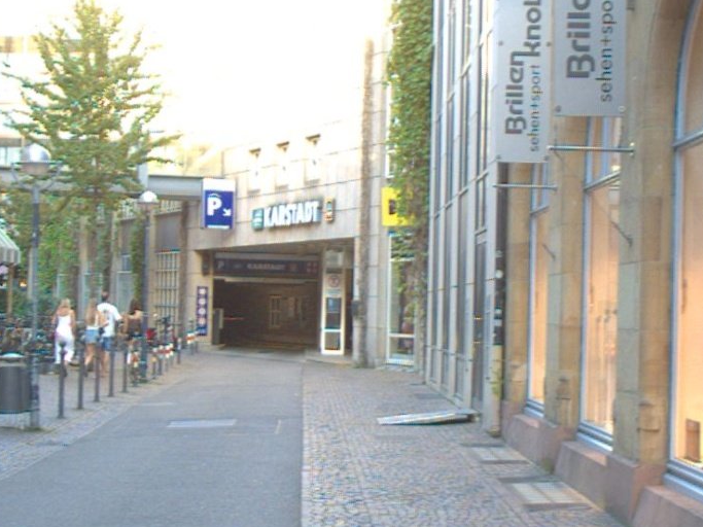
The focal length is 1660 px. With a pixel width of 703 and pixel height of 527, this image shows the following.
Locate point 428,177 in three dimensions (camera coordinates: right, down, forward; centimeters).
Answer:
(155, -162, 3317)

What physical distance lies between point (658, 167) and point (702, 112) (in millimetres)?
457

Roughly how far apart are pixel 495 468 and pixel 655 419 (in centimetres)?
442

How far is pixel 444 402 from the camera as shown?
2570cm

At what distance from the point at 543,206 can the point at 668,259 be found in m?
7.68

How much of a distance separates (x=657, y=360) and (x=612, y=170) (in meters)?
3.28

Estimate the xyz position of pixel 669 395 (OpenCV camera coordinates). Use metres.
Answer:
(2.15, 0.85, 11.26)

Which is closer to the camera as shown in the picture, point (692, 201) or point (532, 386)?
point (692, 201)

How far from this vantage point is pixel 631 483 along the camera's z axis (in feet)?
38.5

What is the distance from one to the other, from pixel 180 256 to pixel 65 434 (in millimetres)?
38249

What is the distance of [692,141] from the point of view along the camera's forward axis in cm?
1112

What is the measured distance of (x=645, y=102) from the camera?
11.6 meters

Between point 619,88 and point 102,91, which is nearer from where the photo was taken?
point 619,88

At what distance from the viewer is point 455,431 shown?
20238 mm

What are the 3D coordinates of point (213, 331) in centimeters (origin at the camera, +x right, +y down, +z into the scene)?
(-472, 221, 5659)

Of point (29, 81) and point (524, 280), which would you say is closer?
point (524, 280)

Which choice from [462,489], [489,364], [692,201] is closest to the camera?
[692,201]

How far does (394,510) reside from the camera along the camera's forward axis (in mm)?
12474

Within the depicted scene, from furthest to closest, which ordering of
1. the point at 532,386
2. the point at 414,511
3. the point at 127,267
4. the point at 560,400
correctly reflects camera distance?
the point at 127,267, the point at 532,386, the point at 560,400, the point at 414,511

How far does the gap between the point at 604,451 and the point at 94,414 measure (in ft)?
41.1

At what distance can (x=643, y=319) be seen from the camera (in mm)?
11603

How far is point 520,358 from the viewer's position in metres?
19.1

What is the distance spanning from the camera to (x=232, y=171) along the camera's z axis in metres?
53.1
